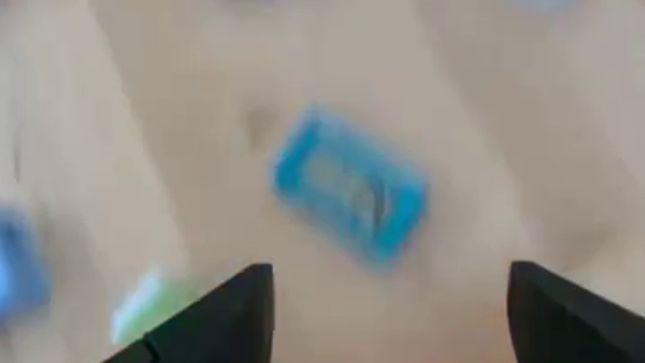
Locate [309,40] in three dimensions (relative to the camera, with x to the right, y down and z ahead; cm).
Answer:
(-0.6, -6.8, 28.4)

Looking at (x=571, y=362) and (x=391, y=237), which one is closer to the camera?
(x=571, y=362)

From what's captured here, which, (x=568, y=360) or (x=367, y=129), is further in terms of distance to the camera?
(x=367, y=129)

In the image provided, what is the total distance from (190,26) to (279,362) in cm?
16.9

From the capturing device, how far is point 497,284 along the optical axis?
0.242 m

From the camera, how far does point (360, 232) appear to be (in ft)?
0.812

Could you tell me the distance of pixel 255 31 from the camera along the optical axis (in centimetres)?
29.0

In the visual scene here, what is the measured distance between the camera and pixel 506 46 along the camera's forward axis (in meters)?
0.267

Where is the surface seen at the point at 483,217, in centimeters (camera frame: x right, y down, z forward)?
(6.9, 1.6, 25.0)

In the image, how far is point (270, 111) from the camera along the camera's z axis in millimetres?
279

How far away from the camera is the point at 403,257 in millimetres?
252

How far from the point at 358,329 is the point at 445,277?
4.3cm

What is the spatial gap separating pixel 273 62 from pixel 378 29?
0.053 metres

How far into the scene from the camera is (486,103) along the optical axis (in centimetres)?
26.2

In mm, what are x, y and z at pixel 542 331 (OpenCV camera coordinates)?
(34, 23, 90)

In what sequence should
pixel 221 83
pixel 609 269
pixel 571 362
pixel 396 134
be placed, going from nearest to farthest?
pixel 571 362
pixel 609 269
pixel 396 134
pixel 221 83

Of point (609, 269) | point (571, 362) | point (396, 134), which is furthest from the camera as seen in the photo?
point (396, 134)

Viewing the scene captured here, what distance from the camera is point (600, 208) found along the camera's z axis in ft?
0.796

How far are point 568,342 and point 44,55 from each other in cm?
30.1

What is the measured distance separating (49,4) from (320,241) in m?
0.195

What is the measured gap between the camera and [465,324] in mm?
241

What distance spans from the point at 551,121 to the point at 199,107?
0.536 ft

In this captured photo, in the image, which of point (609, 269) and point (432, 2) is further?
point (432, 2)
